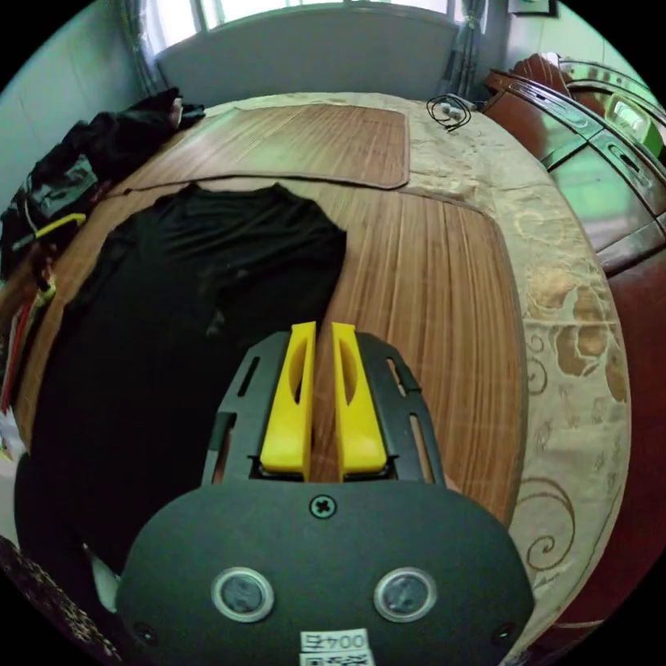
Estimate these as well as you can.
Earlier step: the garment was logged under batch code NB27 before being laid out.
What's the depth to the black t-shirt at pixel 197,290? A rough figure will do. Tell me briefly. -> The depth is 31 centimeters.
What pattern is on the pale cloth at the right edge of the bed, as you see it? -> Brownish swirls and floral shapes
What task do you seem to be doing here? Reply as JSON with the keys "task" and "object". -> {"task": "folding or arranging clothing", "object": "black top"}
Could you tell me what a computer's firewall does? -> Filters network traffic to block unwanted connections
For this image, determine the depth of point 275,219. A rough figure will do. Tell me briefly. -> Somewhere near 37 centimeters.
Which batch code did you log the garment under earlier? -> The garment was logged under batch code NB27.
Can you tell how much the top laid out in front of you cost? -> No, the photo can't show that.
